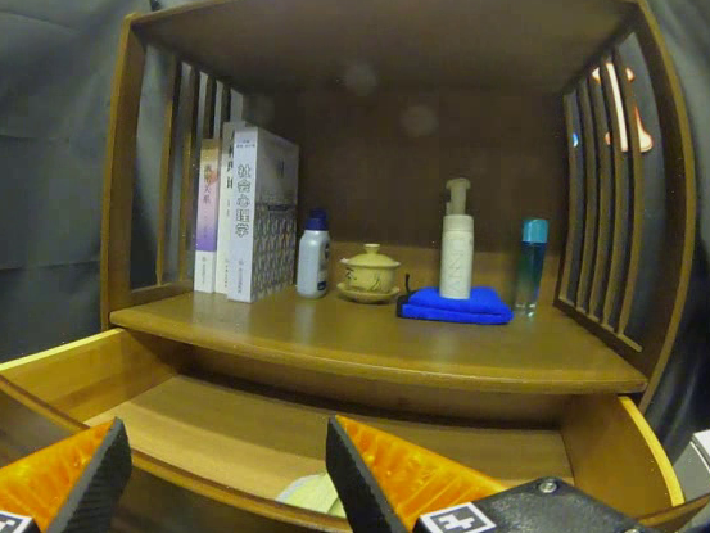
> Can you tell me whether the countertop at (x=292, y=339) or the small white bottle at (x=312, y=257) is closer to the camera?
countertop
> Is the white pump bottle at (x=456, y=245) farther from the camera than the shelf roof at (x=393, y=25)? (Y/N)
Y
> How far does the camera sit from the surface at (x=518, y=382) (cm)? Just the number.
31.8
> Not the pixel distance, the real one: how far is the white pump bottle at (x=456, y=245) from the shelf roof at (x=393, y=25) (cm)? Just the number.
33.5
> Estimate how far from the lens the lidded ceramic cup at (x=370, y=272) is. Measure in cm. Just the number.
56.0
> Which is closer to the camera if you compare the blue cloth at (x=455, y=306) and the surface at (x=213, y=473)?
surface at (x=213, y=473)
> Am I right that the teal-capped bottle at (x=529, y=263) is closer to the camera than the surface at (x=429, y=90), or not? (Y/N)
Y
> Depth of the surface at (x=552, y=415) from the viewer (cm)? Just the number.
43.1
